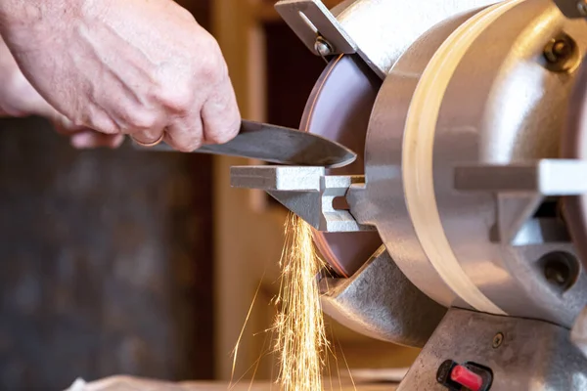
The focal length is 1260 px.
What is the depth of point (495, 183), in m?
0.640
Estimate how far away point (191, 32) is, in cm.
83.4
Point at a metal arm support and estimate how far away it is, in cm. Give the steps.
Position in the image: (303, 194)
Opposite edges: (232, 167), (374, 228)
Apparent size = sqrt((374 - 232)**2 + (228 - 167)**2) = 155 px
True size ~ 9.6 cm
Distance = focal length * true size / apparent size = 1260 * 9.6 / 155 = 78.0 cm
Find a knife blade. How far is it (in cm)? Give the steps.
Position in the image: (276, 146)
Opposite edges: (133, 144), (356, 155)
Apparent size = sqrt((356 - 133)**2 + (155 - 144)**2) = 223 px
True size ~ 15.1 cm
Distance = focal length * true size / apparent size = 1260 * 15.1 / 223 = 85.3 cm
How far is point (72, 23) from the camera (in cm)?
82.0
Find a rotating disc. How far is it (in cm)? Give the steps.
Position in the image: (347, 129)
Opposite edges: (343, 55), (345, 276)
Apparent size = sqrt((345 - 343)**2 + (276 - 55)**2) = 221 px
True size ~ 14.4 cm
Distance = focal length * true size / apparent size = 1260 * 14.4 / 221 = 82.1 cm
